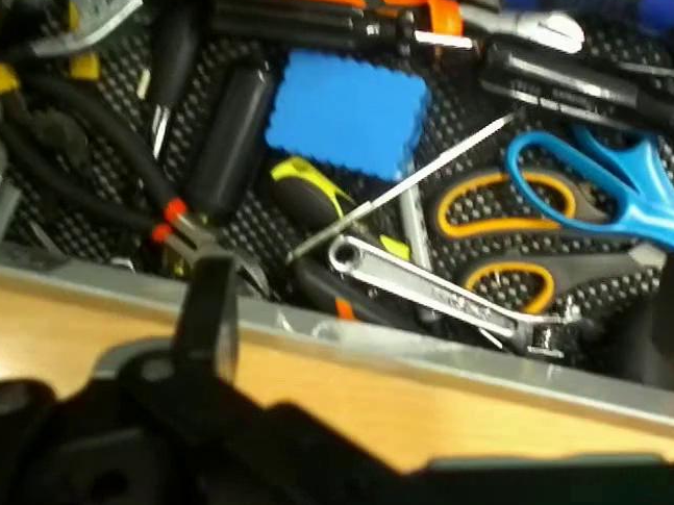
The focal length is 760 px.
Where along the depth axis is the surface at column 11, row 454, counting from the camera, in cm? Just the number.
9.1
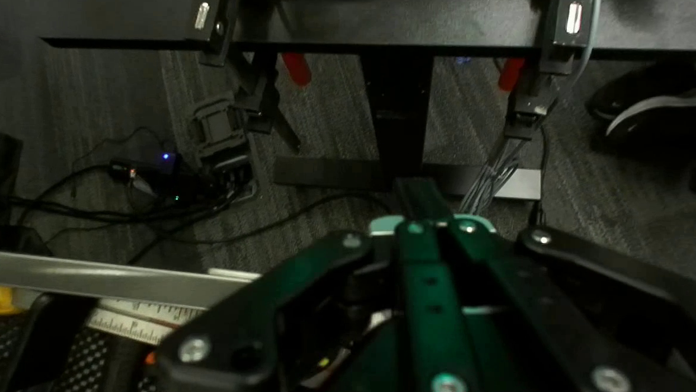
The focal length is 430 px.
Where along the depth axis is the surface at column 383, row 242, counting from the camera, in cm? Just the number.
12.3
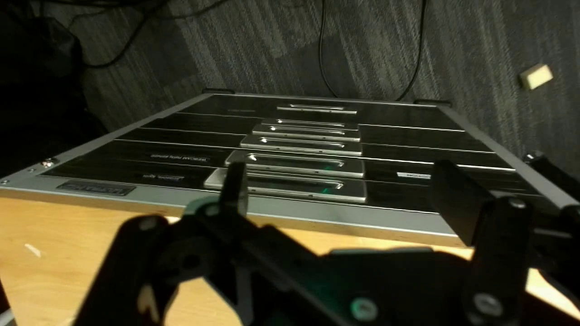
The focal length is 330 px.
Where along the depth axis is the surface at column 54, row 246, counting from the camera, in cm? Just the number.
45.5
